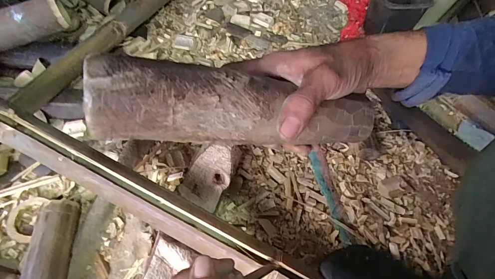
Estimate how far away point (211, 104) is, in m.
0.248
